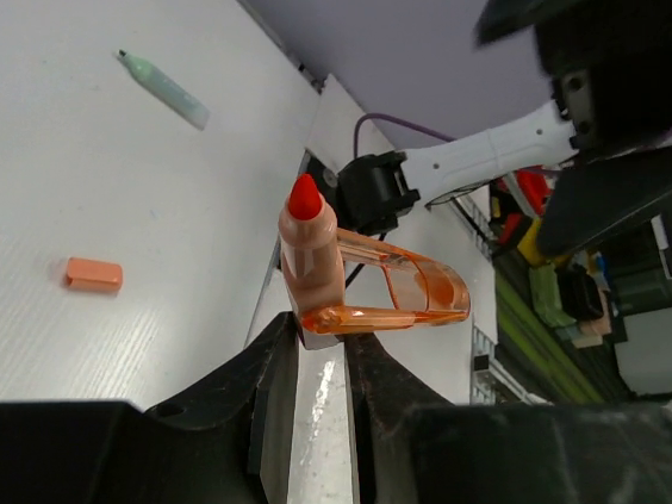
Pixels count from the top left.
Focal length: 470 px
[INFO] camera-to-spot at pixel 385,55 distance (millimeters): 735
[INFO] estimated depth of the spot at pixel 184,184 (millimeters): 476
[INFO] Euclidean the spot at pixel 549,454–the spot at pixel 192,61 (millimeters): 588
[INFO] the spot at pixel 549,454 camera depth (millimeters): 31
[INFO] distance camera to the spot at pixel 543,89 (millimeters): 743
